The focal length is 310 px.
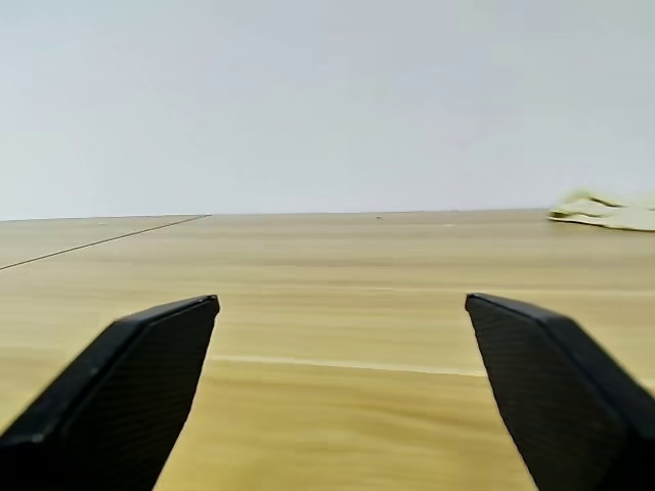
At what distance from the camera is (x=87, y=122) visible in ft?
2.091

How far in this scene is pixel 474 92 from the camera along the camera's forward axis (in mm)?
531

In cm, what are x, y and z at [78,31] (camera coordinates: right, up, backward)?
(-48.7, 45.0, -57.9)

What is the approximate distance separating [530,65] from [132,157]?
2.507 feet

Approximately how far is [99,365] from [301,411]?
0.370 ft

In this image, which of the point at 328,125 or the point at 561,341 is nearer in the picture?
the point at 561,341

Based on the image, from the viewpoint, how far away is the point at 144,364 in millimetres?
64

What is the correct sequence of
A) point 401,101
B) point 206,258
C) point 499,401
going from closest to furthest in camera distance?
1. point 499,401
2. point 206,258
3. point 401,101

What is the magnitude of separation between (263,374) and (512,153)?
58.7cm

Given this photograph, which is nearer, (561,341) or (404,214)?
(561,341)

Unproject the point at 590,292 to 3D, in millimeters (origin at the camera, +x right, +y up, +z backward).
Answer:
(221, -21, -267)

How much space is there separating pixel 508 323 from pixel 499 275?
0.260 metres

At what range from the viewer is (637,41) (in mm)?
470

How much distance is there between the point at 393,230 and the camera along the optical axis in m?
0.492

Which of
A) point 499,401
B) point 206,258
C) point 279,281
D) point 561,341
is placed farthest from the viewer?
point 206,258

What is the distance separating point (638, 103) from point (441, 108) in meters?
0.315

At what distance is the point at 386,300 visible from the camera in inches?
10.51

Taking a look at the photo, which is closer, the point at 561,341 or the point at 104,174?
the point at 561,341

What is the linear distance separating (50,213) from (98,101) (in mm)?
292

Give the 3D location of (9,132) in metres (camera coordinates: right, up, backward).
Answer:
(-0.694, 0.289, -0.650)

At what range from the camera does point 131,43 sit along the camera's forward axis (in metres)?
0.579

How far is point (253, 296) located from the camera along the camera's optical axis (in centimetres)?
28.0

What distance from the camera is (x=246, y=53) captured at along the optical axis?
562 millimetres
